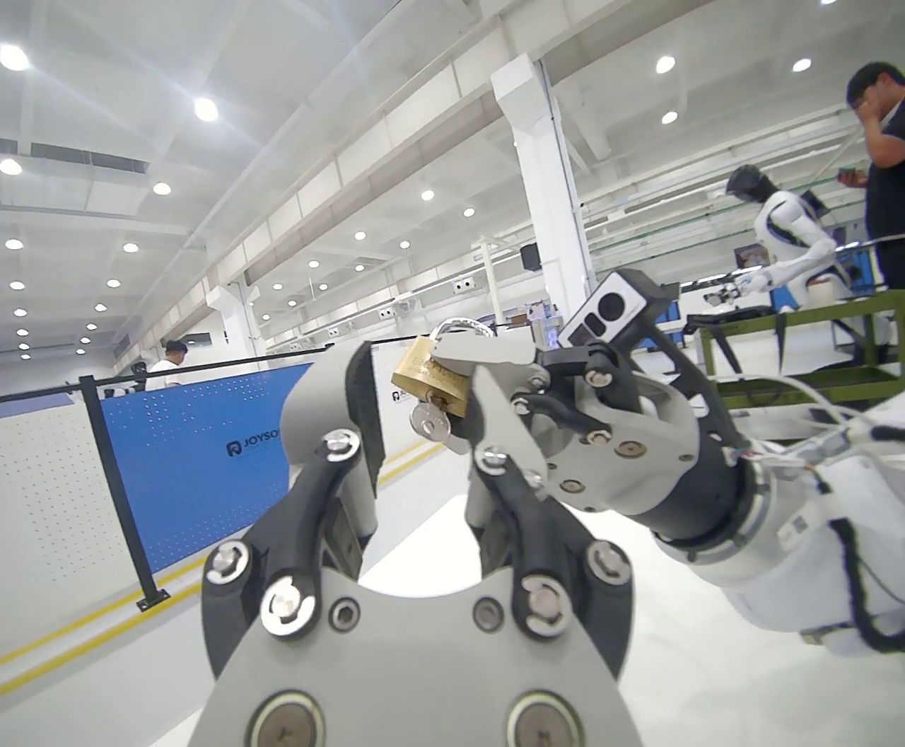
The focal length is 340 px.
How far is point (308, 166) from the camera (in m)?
7.523
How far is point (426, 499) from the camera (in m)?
2.198
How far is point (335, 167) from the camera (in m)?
7.553
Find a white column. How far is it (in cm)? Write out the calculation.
Position in the image: (544, 176)
Opposite edges: (525, 192), (574, 179)
Apparent span = sqrt((574 - 525)^2 + (192 - 179)^2) = 51 px
Real span: about 85.4 cm
Depth = focal length * real span / apparent span = 340 * 85.4 / 51 = 569.3 cm
